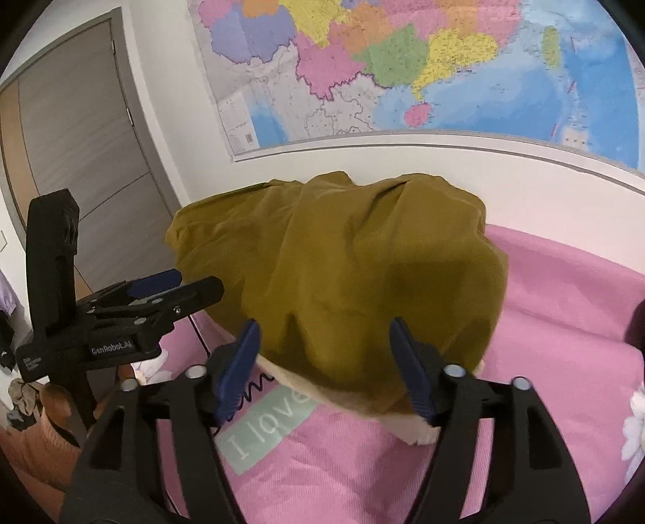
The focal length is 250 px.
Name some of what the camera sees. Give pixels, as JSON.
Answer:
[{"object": "grey door", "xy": [73, 141]}, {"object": "pink blanket", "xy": [564, 323]}]

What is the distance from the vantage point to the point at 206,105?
1.643ft

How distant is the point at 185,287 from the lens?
0.142 meters

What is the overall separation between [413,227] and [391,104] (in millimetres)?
173

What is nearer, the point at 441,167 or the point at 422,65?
the point at 422,65

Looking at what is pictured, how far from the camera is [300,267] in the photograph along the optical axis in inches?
6.39

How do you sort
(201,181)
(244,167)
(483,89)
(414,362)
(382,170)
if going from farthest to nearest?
(201,181)
(244,167)
(382,170)
(483,89)
(414,362)

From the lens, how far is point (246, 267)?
0.684 ft

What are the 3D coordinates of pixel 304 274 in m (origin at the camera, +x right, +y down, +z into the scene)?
(-0.012, 0.009, 0.159)

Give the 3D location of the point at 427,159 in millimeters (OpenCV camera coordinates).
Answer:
(123, -121, 258)

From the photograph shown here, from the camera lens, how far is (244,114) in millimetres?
433

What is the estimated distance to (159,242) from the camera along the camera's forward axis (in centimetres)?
103.4

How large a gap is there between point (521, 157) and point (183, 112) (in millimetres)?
884

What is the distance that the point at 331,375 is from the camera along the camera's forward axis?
13.9cm

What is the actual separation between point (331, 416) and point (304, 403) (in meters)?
0.030

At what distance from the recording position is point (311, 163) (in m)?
0.395

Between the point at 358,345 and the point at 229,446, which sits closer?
the point at 358,345

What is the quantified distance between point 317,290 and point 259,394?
0.472 ft
